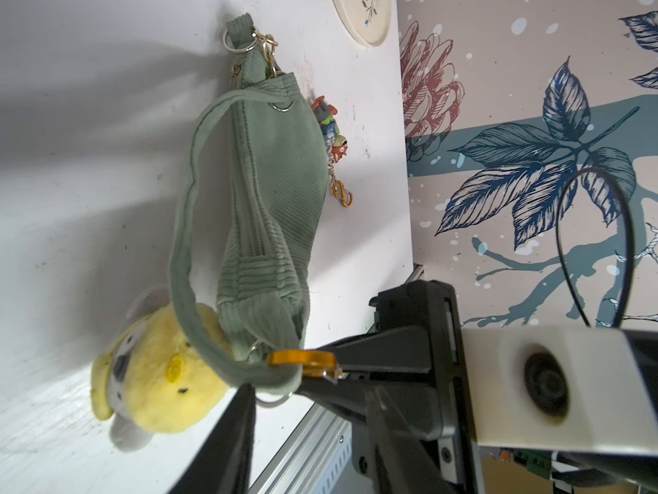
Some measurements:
Q: Sideways move to line up with the orange carabiner at (302,359), please. (Unit: meters)
A: 0.005 m left
Q: Sighting down the gripper, is the yellow plush decoration at (158,384) within 0.04 m of that line? Write 1 for yes and 0 for no.
A: 0
Q: Which way to the sage-green bag at (278,172) from the tool tip, left or right?
A: left
Q: To have my jaws aim straight at the sage-green bag at (278,172), which way in my camera view: up or down?
A: up
Q: What distance is the sage-green bag at (278,172) from the camera at (meters)?
A: 0.218 m
